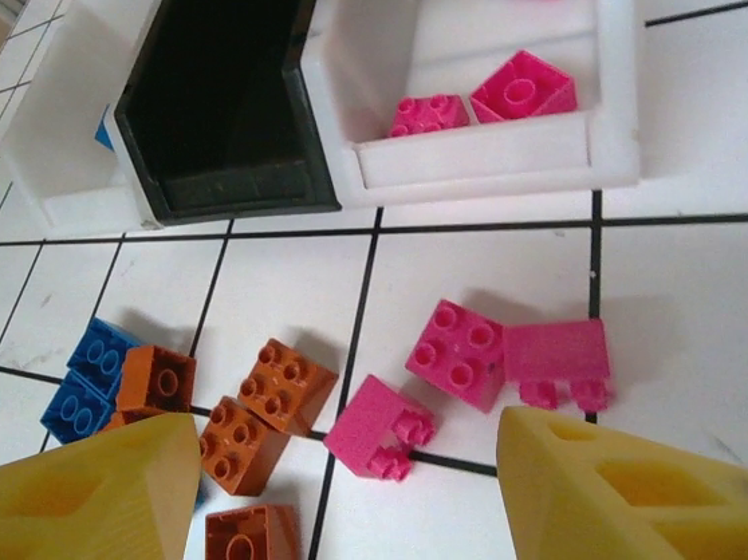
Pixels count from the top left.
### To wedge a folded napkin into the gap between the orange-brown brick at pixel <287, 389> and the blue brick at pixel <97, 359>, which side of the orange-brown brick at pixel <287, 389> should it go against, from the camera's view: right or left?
left

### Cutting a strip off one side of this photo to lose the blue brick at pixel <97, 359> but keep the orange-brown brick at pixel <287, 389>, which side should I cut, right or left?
left

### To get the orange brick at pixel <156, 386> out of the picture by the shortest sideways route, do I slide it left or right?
left

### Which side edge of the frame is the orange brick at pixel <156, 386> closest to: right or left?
left

